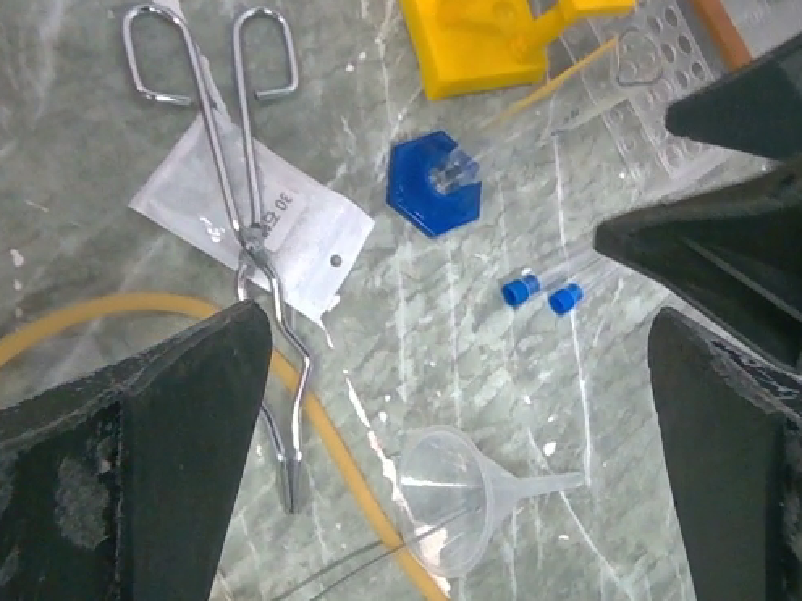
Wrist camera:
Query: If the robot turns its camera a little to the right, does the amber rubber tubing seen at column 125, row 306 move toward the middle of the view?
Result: no
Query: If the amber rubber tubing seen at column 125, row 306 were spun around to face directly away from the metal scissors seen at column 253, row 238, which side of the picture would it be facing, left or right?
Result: left
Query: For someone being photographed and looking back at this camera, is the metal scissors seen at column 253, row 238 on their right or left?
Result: right
